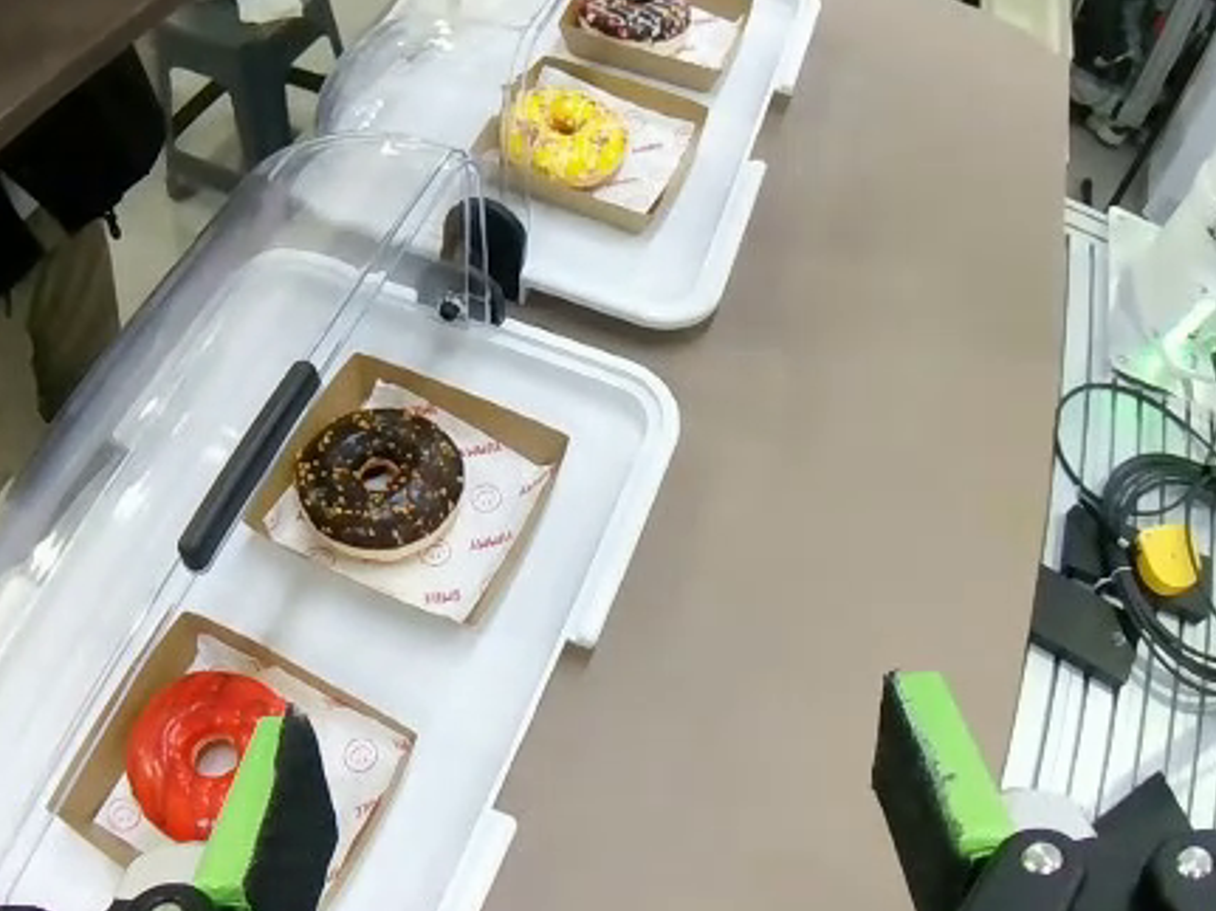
Find the true width of the chocolate donut at (382, 478). In centimeters, please. 9.1
Checking: how far is the chocolate donut at (382, 478) from my camera right now? In centimeters, please. 56.8
What distance is the red donut at (207, 709) from the camera at? In centimeters, please. 48.3
